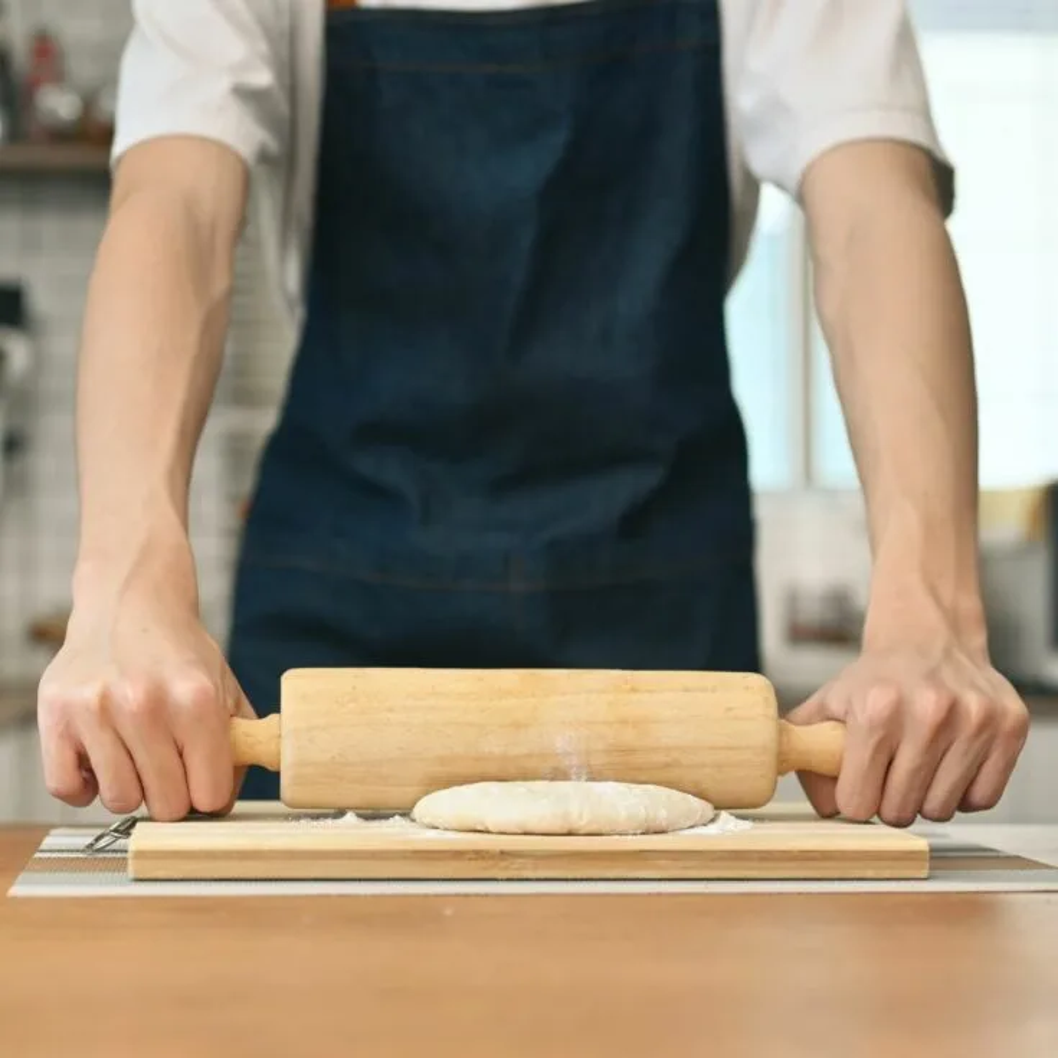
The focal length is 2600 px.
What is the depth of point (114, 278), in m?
1.488
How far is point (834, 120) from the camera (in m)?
1.615
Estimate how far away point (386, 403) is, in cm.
173.2
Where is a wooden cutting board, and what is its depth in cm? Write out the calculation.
Location: (508, 855)
Endpoints: (128, 855), (929, 855)
Size in the image = 929 − 128 = 801 px
Real size ≈ 37.8 cm
Depth = focal length × real size ÷ size in the image = 2600 × 37.8 ÷ 801 = 122.7 cm
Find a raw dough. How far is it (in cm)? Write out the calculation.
Location: (562, 809)
Endpoints: (412, 809), (711, 809)
Size in the image = 711 − 412 = 299 px
Real size ≈ 14.6 cm
Depth = focal length × real size ÷ size in the image = 2600 × 14.6 ÷ 299 = 127.0 cm
